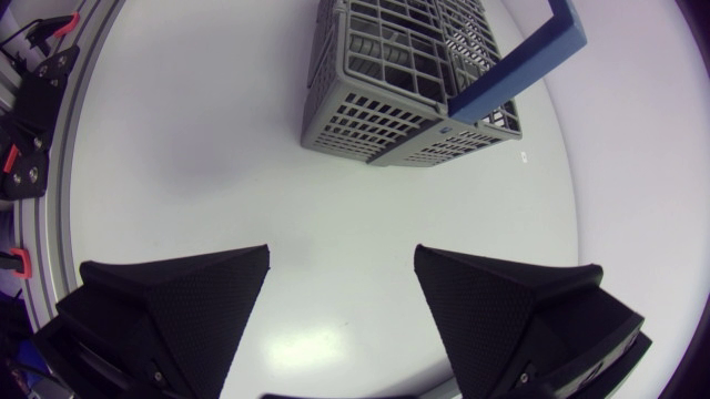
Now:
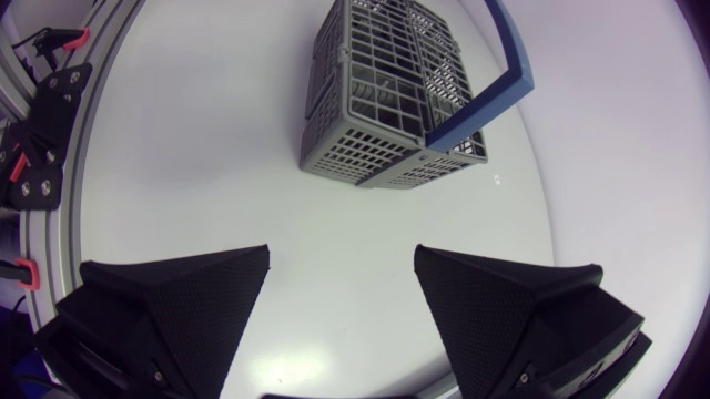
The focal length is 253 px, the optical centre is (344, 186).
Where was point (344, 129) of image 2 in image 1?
[343, 93]
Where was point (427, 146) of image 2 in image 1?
[451, 116]
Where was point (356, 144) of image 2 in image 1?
[361, 113]
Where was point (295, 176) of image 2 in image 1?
[296, 153]
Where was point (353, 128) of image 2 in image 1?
[354, 92]
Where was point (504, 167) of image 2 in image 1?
[533, 145]
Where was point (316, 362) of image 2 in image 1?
[319, 358]
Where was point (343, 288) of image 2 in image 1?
[350, 281]
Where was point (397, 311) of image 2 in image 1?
[411, 306]
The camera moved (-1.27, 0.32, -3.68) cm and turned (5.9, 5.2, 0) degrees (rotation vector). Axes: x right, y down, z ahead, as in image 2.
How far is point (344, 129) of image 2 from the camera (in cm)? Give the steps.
In image 1: (343, 93)
Lens distortion: small
Without the rotation = (343, 93) rotated by (-5.9, -5.2, 0) degrees = (320, 121)
Parallax in x = 320 - 344 = -24 px
Pixels from centre = 320 - 344 = -24 px
Depth = (focal length · move right - pixels from centre · move ahead) / parallax = (253 · (-1.27) - (-24) · (-3.68)) / (-24) = (-321.31 - 88.32) / (-24) = -409.63 / (-24) = 17.1 cm
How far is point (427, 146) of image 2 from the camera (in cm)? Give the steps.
In image 1: (451, 116)
Lens distortion: too large to triangulate
Depth by eye ≈ 17.3 cm
